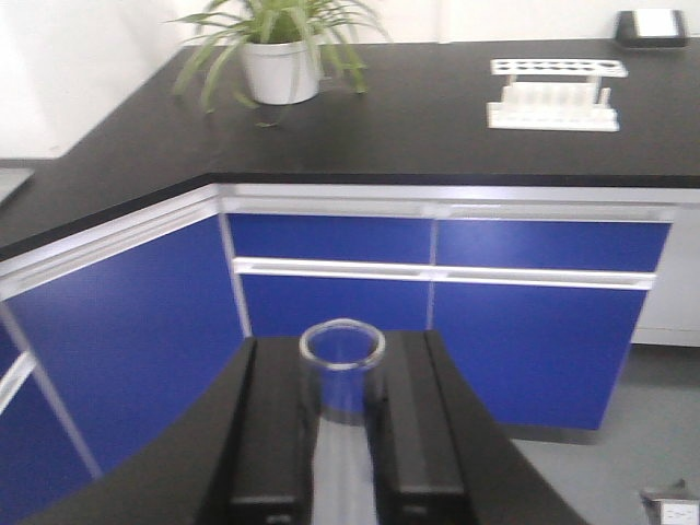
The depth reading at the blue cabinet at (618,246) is 93 cm.
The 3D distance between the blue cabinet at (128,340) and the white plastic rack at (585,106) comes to 93 cm.
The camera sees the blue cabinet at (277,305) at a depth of 111 cm.
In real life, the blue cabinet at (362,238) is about 36 cm long.
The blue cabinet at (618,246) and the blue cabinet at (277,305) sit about 64 cm from each other.
